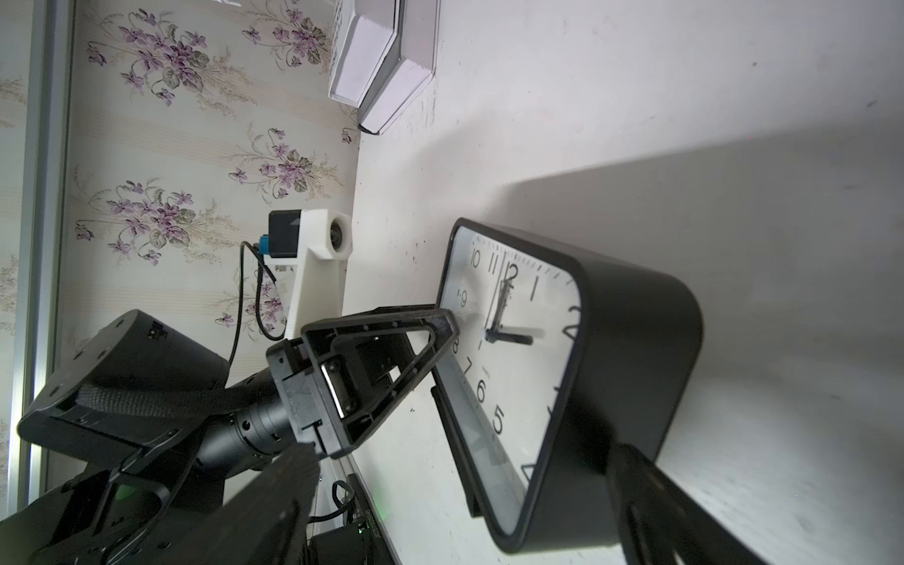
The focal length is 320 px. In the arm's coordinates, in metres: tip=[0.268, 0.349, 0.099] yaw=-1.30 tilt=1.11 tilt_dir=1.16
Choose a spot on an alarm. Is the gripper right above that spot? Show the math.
Alarm: pixel (563, 373)
Where the gripper would land: (629, 417)
Offset right in the image ≈ 0.021 m, after correcting for the viewing angle (in raw pixels, the point is left of the landing spot)
Offset up in the image ≈ 0.024 m
Image right, in the arm's axes = (cos(yaw), sin(yaw)) = (cos(-1.30), sin(-1.30)) = (0.267, -0.964)
Image up, in the arm's axes = (-sin(yaw), cos(yaw)) = (0.964, 0.267)
Move = offset right × image right + offset up × image up = 0.021 × (0.267, -0.964) + 0.024 × (0.964, 0.267) = (0.029, -0.014) m
Goal = tip + move = (0.268, 0.349) + (0.029, -0.014) = (0.297, 0.335) m
Length of the move = √(0.029² + (-0.014)²) = 0.032 m
Lined up (within 0.02 m)? 0.032 ≥ 0.02, so no
